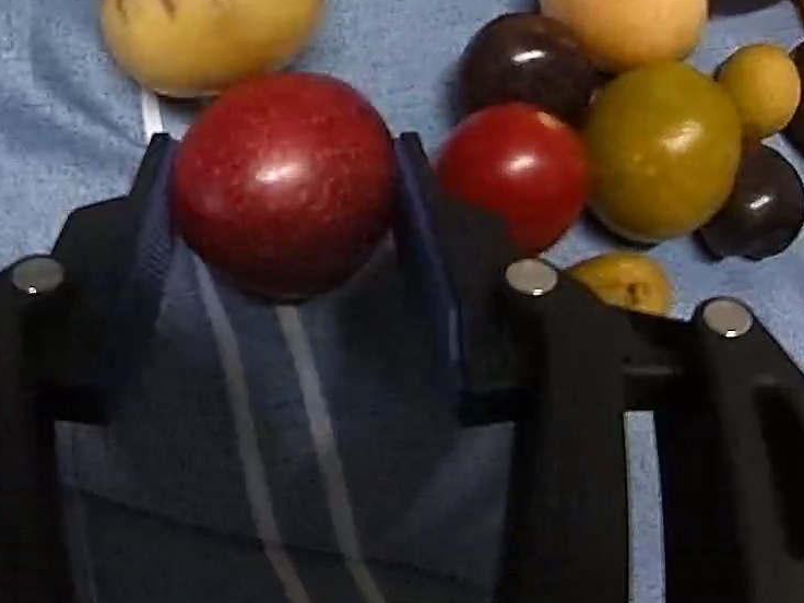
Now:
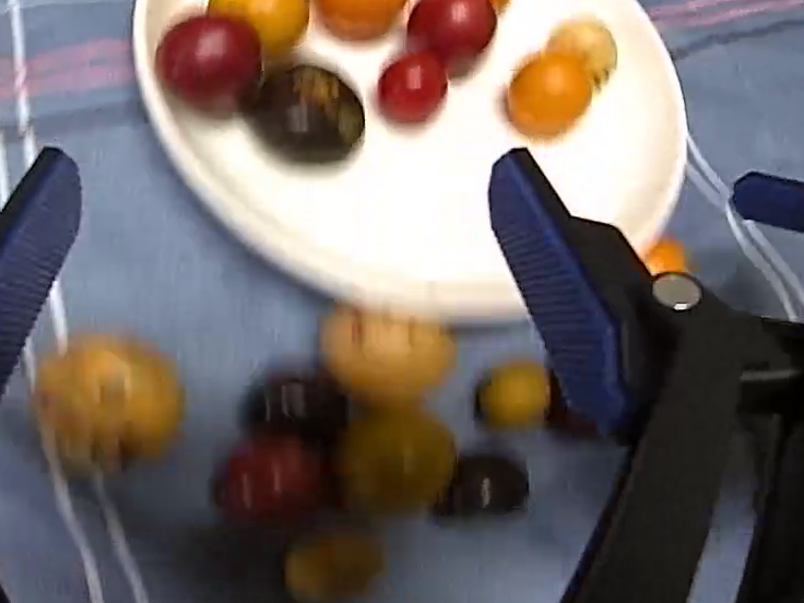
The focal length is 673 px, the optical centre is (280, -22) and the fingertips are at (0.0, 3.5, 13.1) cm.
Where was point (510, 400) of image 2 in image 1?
[764, 92]
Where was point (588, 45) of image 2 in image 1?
out of view
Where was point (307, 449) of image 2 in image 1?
[554, 121]
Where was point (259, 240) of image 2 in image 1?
out of view
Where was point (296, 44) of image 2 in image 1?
out of view
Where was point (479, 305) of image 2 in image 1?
out of view
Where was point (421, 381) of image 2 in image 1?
[686, 28]
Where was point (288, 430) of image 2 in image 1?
[521, 97]
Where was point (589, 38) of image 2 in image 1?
out of view
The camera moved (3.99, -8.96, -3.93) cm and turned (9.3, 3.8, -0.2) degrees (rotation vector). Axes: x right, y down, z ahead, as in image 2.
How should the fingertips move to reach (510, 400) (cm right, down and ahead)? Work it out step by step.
Same point in image 1: (764, 92)
Lens distortion: too large to triangulate
Depth ≈ 18.2 cm
Right of the camera ≈ 7.7 cm
Down from the camera ≈ 14.1 cm
Offset = (right, down, depth) - fingertips = (7.7, 14.1, 18.2) - (0.0, 3.5, 13.1) = (7.7, 10.6, 5.1) cm
If I closed now, would that point be between the fingertips? no
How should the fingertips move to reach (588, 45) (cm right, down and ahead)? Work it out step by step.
Same point in image 1: out of view, so can't triangulate
Depth ≈ 28.7 cm
Right of the camera ≈ 14.2 cm
Down from the camera ≈ 3.1 cm
Offset = (right, down, depth) - fingertips = (14.2, 3.1, 28.7) - (0.0, 3.5, 13.1) = (14.2, -0.4, 15.6) cm
If I closed now, would that point be between the fingertips? no
